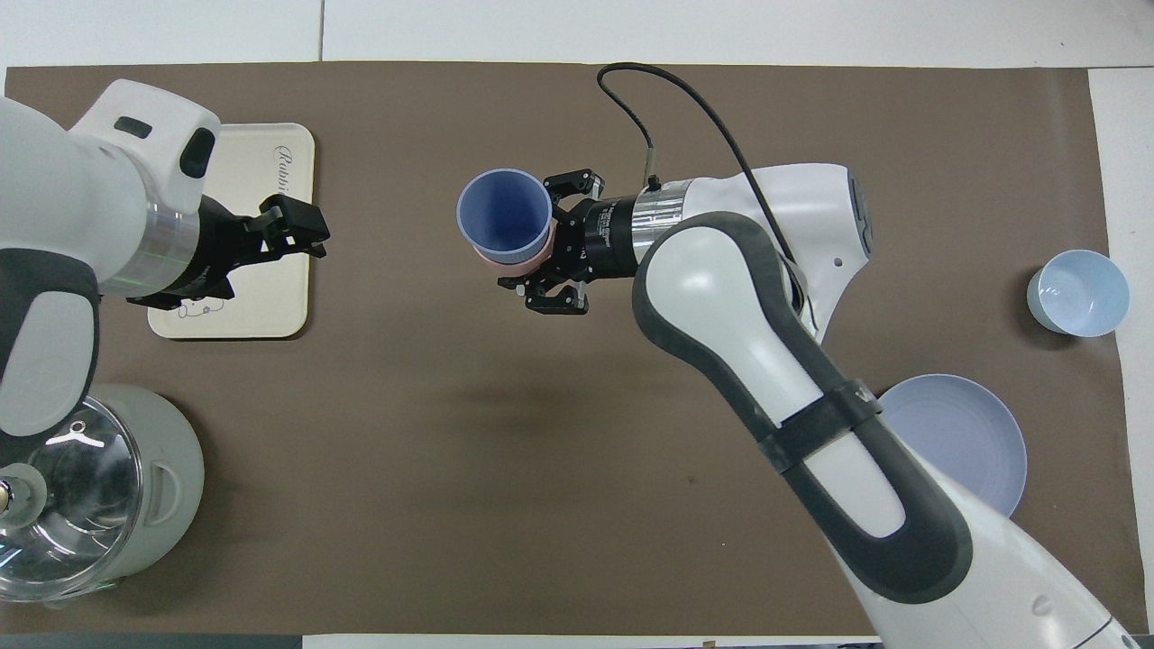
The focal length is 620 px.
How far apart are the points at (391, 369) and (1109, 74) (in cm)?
111.7
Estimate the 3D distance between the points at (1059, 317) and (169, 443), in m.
1.17
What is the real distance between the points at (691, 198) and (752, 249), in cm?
13.2
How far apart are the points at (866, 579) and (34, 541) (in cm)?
92.2
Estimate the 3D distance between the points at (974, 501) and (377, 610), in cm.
73.6
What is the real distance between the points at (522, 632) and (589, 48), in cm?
82.5
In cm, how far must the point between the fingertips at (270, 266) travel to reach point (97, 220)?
26.0
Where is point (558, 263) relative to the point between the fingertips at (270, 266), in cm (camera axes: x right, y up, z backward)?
26.0, 0.5, -2.7
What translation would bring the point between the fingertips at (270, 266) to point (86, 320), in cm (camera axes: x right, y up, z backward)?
3.6, -5.1, 25.6
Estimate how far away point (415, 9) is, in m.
0.92
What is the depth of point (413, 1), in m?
0.92
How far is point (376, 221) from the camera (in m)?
0.88
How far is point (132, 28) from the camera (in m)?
0.92
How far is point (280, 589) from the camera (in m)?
0.81
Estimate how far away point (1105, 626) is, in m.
0.31
